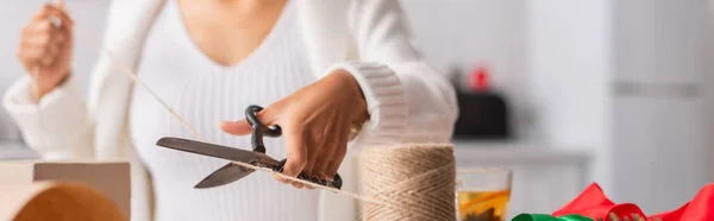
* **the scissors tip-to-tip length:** 0.20 meters
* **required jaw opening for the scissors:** 0.08 meters
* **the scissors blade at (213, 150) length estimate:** 0.12 meters
